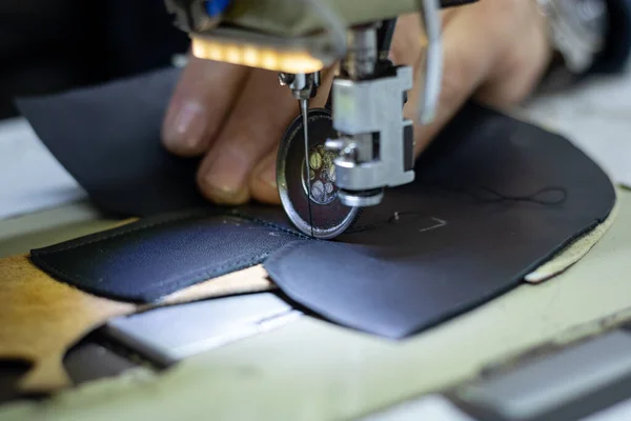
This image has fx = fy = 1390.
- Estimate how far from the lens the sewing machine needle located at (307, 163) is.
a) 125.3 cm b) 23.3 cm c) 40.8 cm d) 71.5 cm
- c) 40.8 cm
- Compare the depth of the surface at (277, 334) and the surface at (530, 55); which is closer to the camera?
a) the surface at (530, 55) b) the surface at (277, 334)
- b) the surface at (277, 334)
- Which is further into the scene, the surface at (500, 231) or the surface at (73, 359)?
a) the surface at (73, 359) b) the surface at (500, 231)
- b) the surface at (500, 231)
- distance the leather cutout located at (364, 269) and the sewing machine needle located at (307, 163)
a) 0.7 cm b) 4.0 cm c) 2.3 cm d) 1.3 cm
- b) 4.0 cm
